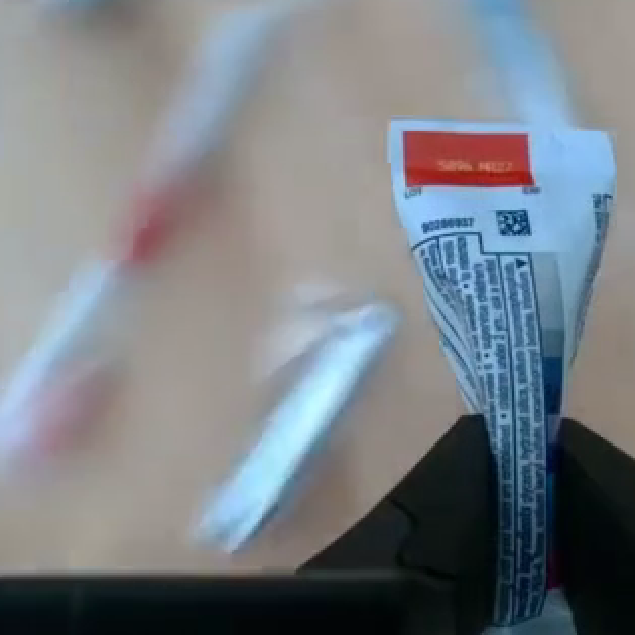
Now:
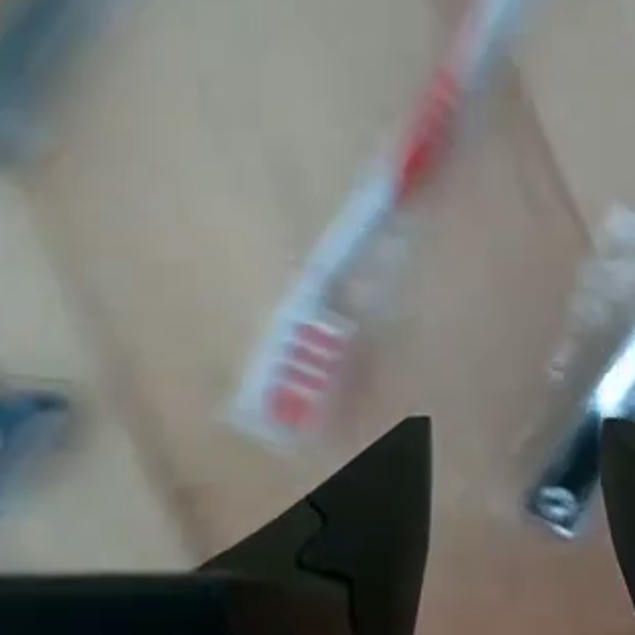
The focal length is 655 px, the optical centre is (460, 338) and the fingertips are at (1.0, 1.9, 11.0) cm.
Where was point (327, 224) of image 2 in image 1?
[58, 303]
